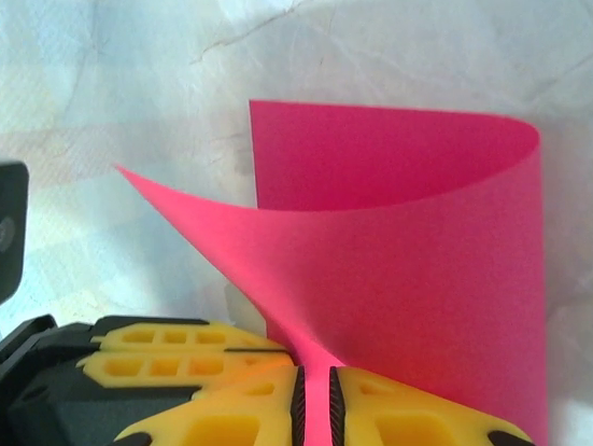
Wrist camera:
Question: Depth to the surface at [591, 351], please.
[A] 838 millimetres
[B] 175 millimetres
[C] 383 millimetres
[D] 80 millimetres
Answer: D

Question: I want to know how far the surface at [372, 203] is from the camera.
[A] 101 millimetres
[B] 21 millimetres
[C] 46 millimetres
Answer: A

Question: Tell me which of the surface at [294, 58] and the surface at [38, 111] sits nearer to the lens.
[A] the surface at [294, 58]
[B] the surface at [38, 111]
Answer: A

Question: How much extra distance from the camera does the surface at [23, 103] have compared with the surface at [377, 163]?
[A] 265 millimetres
[B] 160 millimetres
Answer: B

Question: Taking depth into account, what's the distance between the surface at [591, 351] and the surface at [294, 58]?
[A] 190 millimetres
[B] 94 millimetres
Answer: B

Question: Between the surface at [23, 103] and the surface at [295, 51], how far is it?
[A] 224 millimetres
[B] 432 millimetres
[C] 833 millimetres
Answer: A

Question: The surface at [295, 51]: less than 160 millimetres from camera?
[A] Yes
[B] No
Answer: A

Question: how far away is the surface at [38, 111] from the surface at [372, 203]
[A] 227 millimetres
[B] 25 millimetres
[C] 52 millimetres
[D] 109 millimetres
Answer: A

